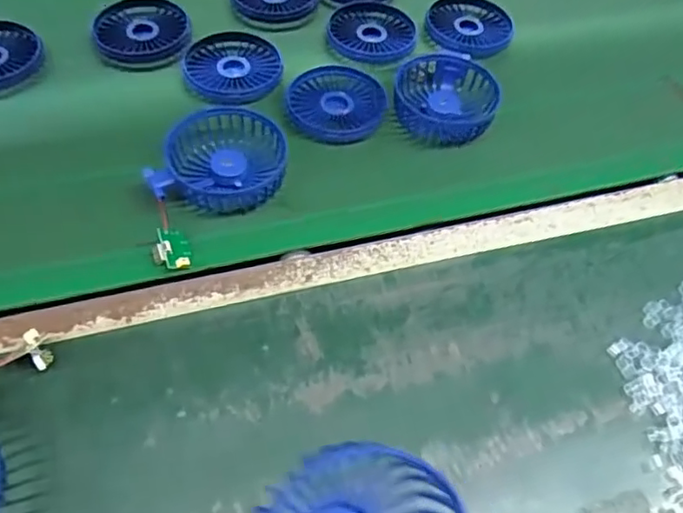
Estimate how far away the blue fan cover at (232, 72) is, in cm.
54.6
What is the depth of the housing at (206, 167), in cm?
45.8
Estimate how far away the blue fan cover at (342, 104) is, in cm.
51.7
